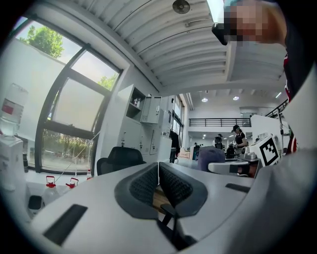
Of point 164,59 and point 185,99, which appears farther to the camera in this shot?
point 185,99

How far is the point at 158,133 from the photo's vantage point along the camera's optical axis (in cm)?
149.6

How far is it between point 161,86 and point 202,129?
5441 mm

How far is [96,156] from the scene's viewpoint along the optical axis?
39.48 inches

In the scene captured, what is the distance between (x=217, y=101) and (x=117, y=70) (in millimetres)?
7328

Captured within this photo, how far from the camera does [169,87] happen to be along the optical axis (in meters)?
2.246

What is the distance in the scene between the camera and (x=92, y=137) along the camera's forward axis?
105.0 cm

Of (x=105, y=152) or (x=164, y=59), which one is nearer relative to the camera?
(x=105, y=152)

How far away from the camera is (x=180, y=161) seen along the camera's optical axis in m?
4.069

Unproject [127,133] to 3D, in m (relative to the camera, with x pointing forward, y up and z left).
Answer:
(0.857, -0.099, 0.383)

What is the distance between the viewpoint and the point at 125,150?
72.9 centimetres

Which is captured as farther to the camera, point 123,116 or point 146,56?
point 146,56

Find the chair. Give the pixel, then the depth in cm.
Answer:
(121,156), 69.1 cm

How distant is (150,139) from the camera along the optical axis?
1261 millimetres

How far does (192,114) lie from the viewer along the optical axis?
6524 millimetres

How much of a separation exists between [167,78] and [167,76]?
0.324 ft

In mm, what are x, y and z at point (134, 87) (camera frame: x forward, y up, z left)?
(937, 517, 342)

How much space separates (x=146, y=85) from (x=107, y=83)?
0.985m
